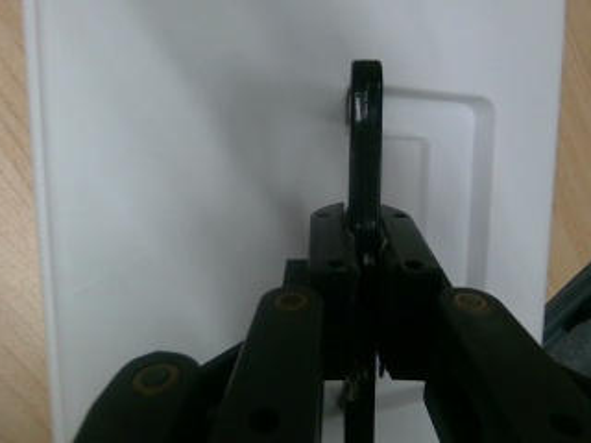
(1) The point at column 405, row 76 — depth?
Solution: 13.3 cm
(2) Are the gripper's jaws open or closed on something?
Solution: They are closed on something.
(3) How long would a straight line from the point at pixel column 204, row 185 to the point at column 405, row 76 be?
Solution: 7.8 cm
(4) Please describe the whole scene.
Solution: A black gripper reaches in from the bottom of the photo and holds a narrow, shiny black object seen edge-on. Behind it is a white panel with stepped, recessed shapes on its right side. The panel lies on a light wood-grain surface, and soft shadows fall across it.
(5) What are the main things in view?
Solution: Black gripper, slim black object, white panel, wooden surface
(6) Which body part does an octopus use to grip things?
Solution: An octopus grips things with the suckers on its arms.
